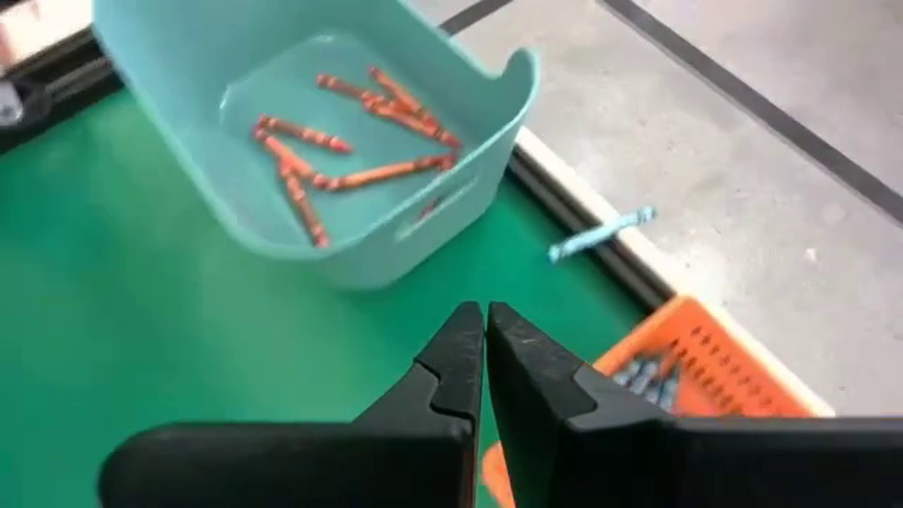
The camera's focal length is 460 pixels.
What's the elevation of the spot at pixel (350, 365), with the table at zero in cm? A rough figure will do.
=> 0 centimeters.
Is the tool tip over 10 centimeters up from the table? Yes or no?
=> Yes.
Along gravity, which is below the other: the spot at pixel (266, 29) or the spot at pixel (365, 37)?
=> The spot at pixel (365, 37).
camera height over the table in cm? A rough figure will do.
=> 31 centimeters.
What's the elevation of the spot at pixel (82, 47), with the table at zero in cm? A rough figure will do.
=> 2 centimeters.
